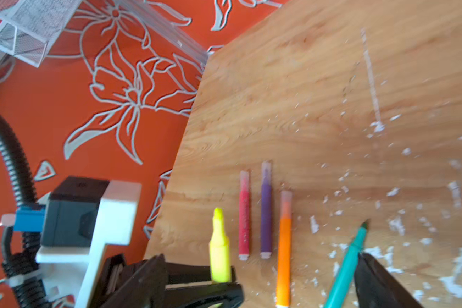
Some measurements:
In gripper coordinates, the offset from the fingertips to the green pen is 8.6 cm to the right, 14.7 cm down and 9.8 cm forward.
